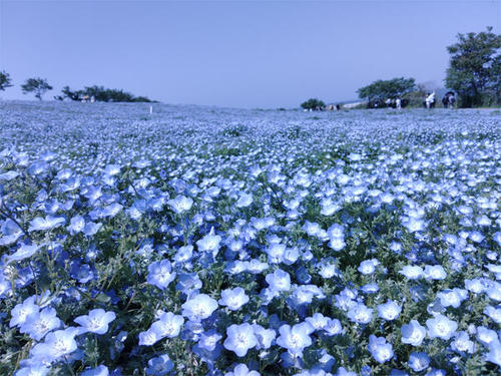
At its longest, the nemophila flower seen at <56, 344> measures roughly 3.0 centimetres.
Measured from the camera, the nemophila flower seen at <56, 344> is 22.5 centimetres away.
